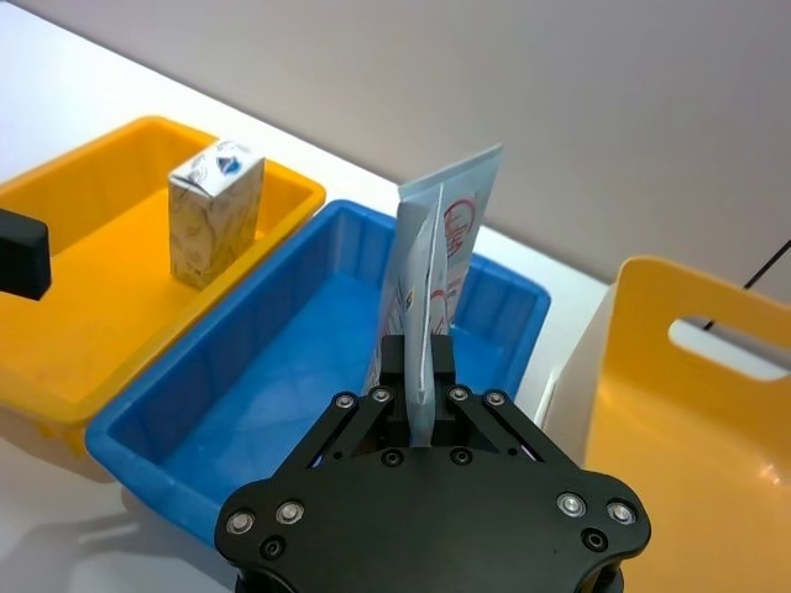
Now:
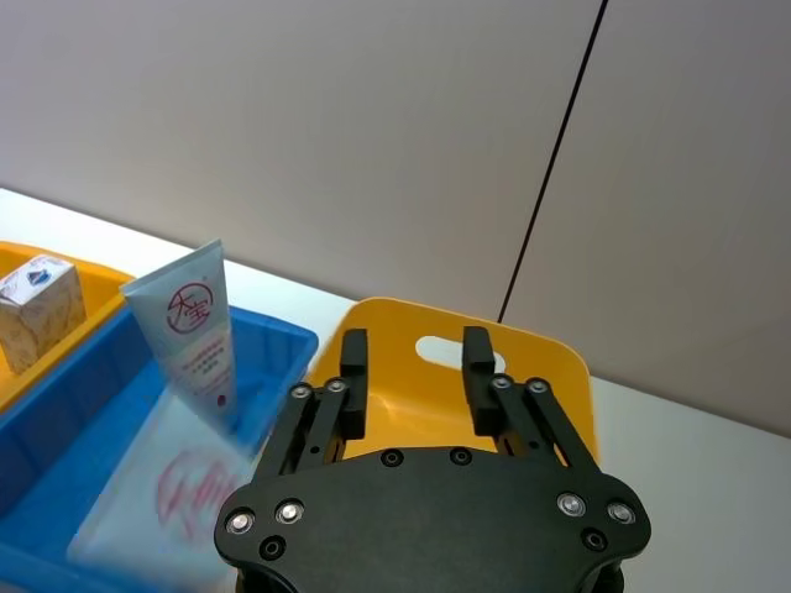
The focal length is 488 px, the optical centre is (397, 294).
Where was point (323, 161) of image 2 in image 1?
[578, 69]
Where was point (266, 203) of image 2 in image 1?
[473, 117]
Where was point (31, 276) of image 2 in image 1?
[221, 162]
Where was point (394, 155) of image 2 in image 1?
[694, 70]
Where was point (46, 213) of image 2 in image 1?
[196, 98]
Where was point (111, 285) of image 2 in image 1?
[286, 190]
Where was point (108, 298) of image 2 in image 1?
[283, 204]
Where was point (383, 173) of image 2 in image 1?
[663, 95]
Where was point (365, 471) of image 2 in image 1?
on the gripper
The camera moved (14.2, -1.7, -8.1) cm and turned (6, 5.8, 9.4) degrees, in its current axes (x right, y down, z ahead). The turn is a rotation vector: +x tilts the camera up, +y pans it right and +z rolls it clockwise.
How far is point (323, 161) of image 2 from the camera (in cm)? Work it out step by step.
In image 1: (578, 69)
Lens distortion: small
Corrected for the turn = (578, 69) rotated by (-6, -5.8, -9.4) degrees = (485, 113)
Shift in x = 485 − 323 = 162 px
Pixels from centre = 485 − 397 = 88 px
Depth = (focal length × move right − pixels from centre × move ahead) ÷ shift = (488 × 14.2 − 88 × (-8.1)) ÷ 162 = (6929.6 − (-712.8)) ÷ 162 = 7642.4 ÷ 162 = 47.2 cm
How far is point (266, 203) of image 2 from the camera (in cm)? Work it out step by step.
In image 1: (473, 117)
Lens distortion: small
Corrected for the turn = (473, 117) rotated by (-6, -5.8, -9.4) degrees = (397, 168)
Shift in x = 397 − 266 = 131 px
Pixels from centre = 397 − 397 = 0 px
Depth = (focal length × move right − pixels from centre × move ahead) ÷ shift = (488 × 14.2 − 0 × (-8.1)) ÷ 131 = (6929.6 − 0) ÷ 131 = 6929.6 ÷ 131 = 52.9 cm
